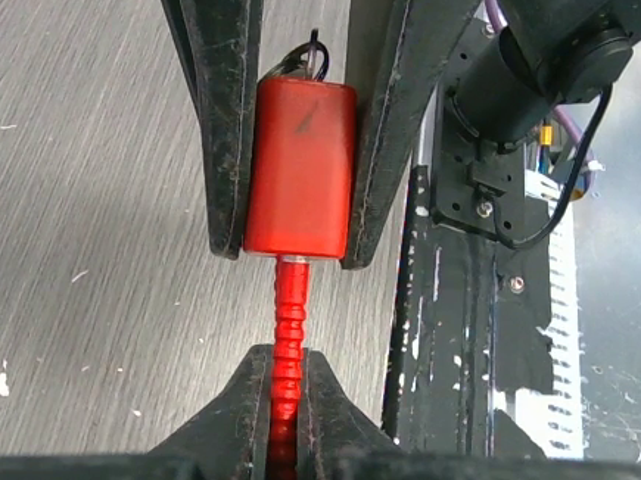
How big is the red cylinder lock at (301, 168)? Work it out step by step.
Actual span ≈ 3.0 cm
Edges: (294, 255), (310, 80)
Span in the image = sqrt((310 - 294)^2 + (255 - 80)^2) = 176 px
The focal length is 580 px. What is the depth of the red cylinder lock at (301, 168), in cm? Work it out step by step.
Depth = focal length * actual span / span in the image = 580 * 3.0 / 176 = 9.9 cm
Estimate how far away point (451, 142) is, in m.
0.41
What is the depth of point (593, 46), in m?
0.31
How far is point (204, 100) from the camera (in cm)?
9.3
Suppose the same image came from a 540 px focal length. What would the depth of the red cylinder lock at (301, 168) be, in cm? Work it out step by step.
Depth = focal length * actual span / span in the image = 540 * 3.0 / 176 = 9.2 cm
